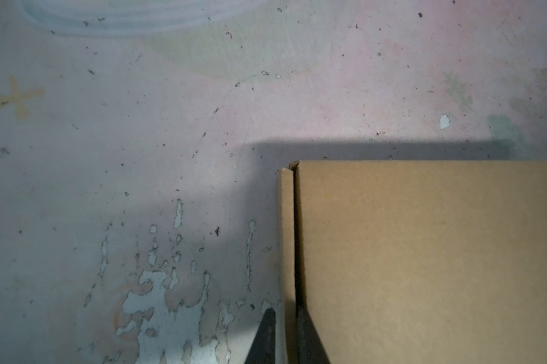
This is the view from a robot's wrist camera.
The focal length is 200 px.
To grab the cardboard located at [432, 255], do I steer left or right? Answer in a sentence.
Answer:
Measured against the claw, the cardboard located at [432, 255] lies right.
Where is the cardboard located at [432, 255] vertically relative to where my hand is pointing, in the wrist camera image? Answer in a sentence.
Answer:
In the tool frame, the up-or-down offset from the tool line to the cardboard located at [432, 255] is 10 mm up.
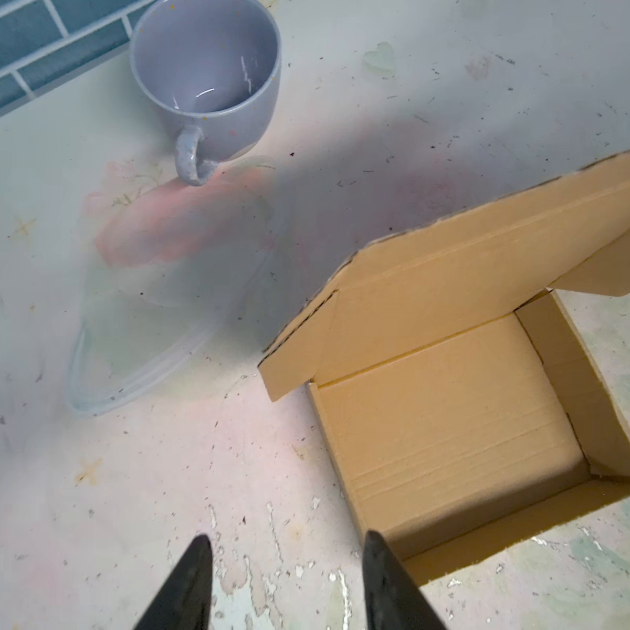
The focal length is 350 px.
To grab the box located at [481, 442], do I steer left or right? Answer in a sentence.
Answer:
Measured against the claw, the box located at [481, 442] lies right.
